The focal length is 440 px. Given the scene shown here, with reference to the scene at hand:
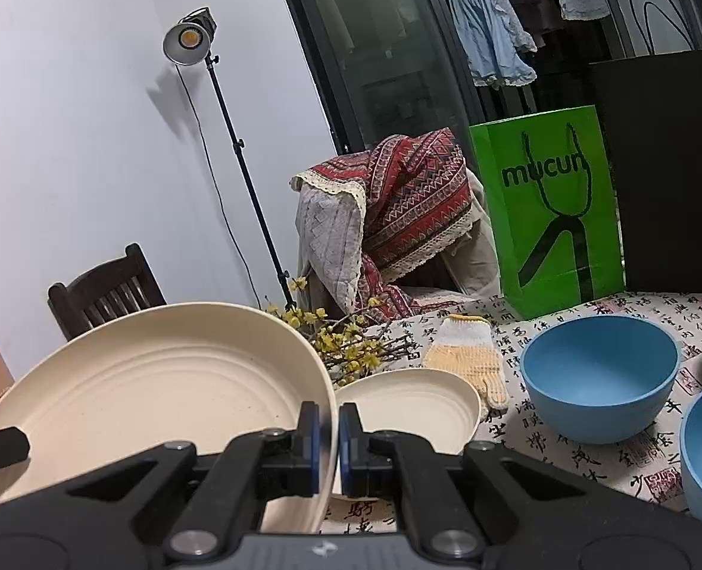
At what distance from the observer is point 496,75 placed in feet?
7.843

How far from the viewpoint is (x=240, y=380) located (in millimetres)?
195

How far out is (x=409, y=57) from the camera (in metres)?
1.935

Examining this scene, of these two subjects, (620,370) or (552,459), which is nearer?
(552,459)

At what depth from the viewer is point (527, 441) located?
1.243 ft

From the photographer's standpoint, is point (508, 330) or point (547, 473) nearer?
point (547, 473)

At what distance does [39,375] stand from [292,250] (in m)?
1.754

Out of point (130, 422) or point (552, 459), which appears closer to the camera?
point (130, 422)

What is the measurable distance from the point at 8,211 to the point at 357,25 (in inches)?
69.32

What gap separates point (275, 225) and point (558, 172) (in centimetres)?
148.8

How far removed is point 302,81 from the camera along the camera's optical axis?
1858 millimetres

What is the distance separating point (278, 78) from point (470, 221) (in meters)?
1.184

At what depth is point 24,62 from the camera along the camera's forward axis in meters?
0.860

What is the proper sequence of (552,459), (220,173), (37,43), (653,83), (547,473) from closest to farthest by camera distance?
(547,473), (552,459), (653,83), (37,43), (220,173)

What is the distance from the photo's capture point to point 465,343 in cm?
57.0

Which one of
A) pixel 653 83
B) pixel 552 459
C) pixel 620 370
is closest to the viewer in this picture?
pixel 552 459

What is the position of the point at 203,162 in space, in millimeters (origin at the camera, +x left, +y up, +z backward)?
(695, 592, -1982)

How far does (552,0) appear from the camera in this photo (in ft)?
7.860

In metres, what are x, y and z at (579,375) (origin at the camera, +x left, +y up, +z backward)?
(-0.236, -0.090, -0.407)

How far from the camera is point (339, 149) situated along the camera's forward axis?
6.601 feet

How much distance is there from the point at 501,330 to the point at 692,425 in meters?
0.369

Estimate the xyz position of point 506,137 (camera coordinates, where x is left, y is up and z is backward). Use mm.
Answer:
(-204, 195, -534)
